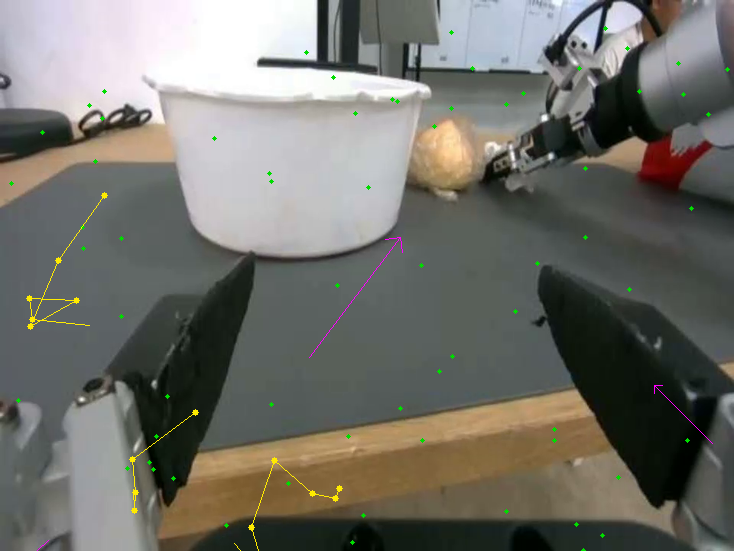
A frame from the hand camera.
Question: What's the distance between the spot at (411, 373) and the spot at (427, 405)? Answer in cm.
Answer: 1.8 centimeters.

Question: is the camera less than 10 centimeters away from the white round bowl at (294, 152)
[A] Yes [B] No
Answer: [B]

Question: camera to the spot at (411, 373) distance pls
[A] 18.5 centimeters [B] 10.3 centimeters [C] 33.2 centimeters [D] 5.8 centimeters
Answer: [A]

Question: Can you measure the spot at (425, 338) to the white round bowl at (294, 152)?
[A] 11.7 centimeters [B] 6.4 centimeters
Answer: [A]

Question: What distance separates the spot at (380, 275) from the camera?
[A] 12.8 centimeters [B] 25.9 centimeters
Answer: [B]

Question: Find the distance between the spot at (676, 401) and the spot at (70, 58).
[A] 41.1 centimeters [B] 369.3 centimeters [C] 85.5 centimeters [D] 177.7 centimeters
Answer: [C]

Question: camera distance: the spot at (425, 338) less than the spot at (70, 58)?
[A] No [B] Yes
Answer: [B]

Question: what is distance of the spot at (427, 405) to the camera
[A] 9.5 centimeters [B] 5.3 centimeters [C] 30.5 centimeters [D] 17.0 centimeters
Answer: [D]

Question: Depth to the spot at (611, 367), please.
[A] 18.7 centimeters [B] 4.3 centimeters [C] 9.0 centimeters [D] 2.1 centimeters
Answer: [C]

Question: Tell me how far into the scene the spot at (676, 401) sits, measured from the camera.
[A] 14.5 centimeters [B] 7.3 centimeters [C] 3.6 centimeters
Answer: [B]

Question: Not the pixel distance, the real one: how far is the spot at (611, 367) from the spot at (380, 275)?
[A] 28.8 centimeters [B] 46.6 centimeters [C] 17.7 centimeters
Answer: [C]

